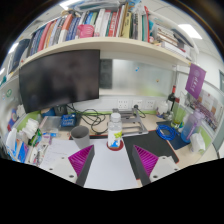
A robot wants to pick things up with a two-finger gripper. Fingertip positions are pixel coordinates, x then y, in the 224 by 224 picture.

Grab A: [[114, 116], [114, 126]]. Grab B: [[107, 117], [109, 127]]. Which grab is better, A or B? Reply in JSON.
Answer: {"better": "A", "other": "slips"}

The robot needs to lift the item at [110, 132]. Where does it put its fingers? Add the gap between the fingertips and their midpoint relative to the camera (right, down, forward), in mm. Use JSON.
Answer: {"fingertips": [[108, 120], [122, 120]], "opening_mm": 60, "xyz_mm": [12, 38, 366]}

